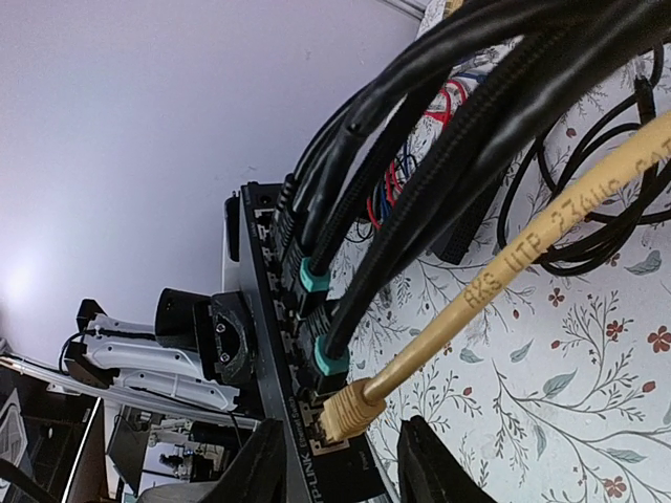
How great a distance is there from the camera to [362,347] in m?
0.50

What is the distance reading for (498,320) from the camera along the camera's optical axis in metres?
0.29

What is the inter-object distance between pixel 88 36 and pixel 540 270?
0.80m

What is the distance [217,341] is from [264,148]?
48.9cm

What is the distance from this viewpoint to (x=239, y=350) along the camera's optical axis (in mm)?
202

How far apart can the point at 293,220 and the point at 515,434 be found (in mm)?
242

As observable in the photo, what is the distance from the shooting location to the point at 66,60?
0.48 m

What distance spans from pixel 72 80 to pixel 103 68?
6.8 centimetres

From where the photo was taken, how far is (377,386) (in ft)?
0.28

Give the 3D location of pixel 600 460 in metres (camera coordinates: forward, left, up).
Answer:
(0.158, -0.169, -0.136)

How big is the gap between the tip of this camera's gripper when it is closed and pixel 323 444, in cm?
2.0

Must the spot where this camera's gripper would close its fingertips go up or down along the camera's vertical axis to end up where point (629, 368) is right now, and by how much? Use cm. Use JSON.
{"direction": "down", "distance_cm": 2.2}

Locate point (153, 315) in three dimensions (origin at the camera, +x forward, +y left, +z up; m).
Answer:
(0.680, 0.389, -0.141)

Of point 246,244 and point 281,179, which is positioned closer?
point 246,244

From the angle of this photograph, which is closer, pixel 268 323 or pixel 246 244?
pixel 268 323

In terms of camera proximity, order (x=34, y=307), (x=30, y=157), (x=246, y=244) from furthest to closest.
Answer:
(x=34, y=307) → (x=30, y=157) → (x=246, y=244)

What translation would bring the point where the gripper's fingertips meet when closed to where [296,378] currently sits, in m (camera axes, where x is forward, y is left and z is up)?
(0.023, 0.016, 0.008)

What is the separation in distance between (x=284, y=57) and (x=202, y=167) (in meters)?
0.26

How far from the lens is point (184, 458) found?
3015mm

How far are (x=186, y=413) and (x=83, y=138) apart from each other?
0.65 metres

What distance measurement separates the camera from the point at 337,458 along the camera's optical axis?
0.10 m

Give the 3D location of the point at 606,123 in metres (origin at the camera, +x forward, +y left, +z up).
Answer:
(0.215, -0.213, 0.100)

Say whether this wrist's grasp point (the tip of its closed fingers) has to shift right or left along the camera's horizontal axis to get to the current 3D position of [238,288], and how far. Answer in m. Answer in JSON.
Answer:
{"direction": "left", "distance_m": 0.076}

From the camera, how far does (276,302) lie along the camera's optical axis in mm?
142

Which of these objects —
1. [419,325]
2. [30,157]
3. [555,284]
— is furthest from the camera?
[30,157]

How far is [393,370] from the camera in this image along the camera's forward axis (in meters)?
0.08

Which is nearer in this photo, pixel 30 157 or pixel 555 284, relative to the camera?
pixel 555 284
